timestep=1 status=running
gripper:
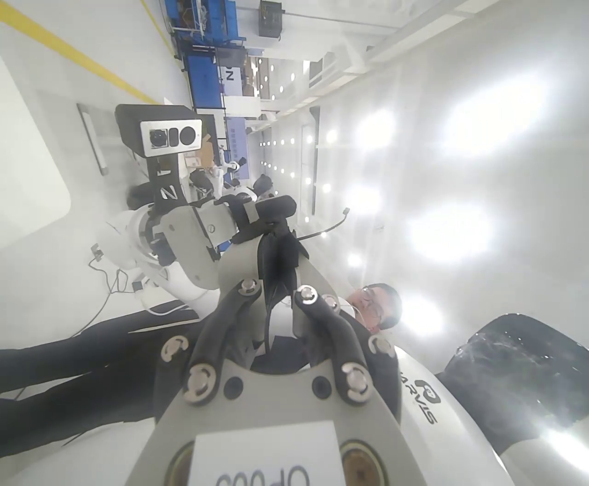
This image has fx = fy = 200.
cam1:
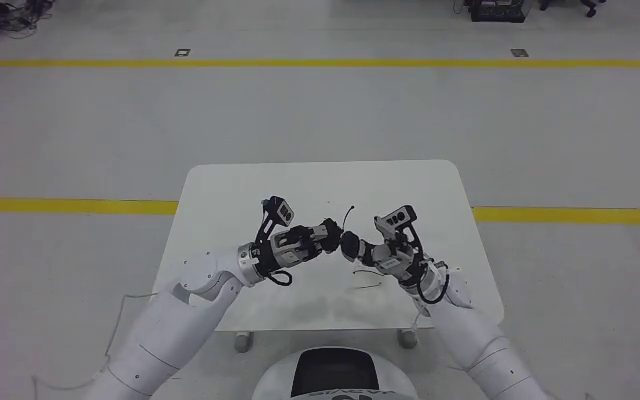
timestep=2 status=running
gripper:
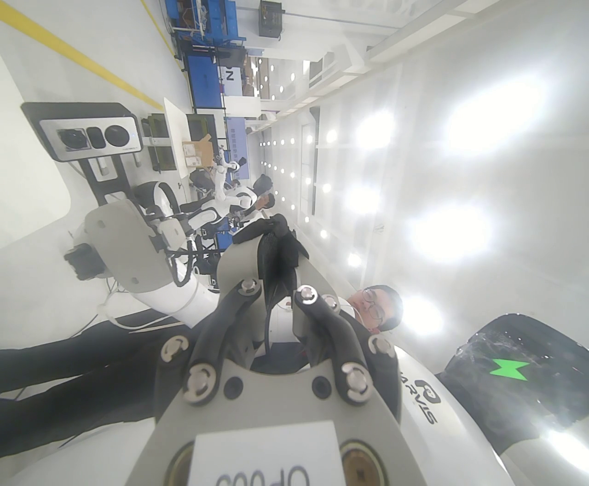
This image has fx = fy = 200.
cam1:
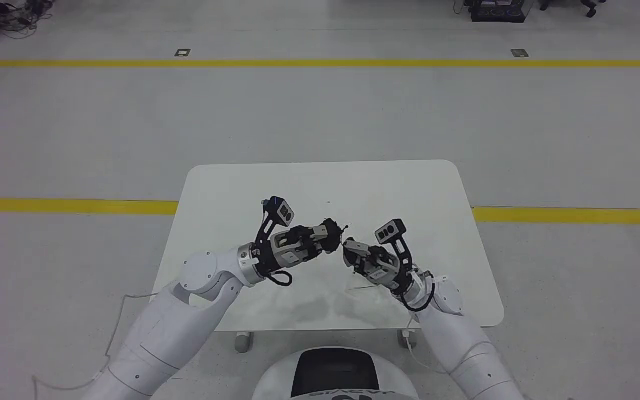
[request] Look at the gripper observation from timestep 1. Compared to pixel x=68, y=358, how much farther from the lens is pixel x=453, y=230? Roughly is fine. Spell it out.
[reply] Two hundred sixty-eight centimetres.
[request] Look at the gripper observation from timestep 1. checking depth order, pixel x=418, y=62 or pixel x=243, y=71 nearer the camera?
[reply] Pixel x=418, y=62.
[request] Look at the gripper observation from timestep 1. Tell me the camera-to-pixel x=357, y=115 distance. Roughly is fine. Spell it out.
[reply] Four hundred ninety-two centimetres.
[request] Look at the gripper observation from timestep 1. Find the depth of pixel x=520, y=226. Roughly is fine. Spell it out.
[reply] Two hundred seventy-nine centimetres.
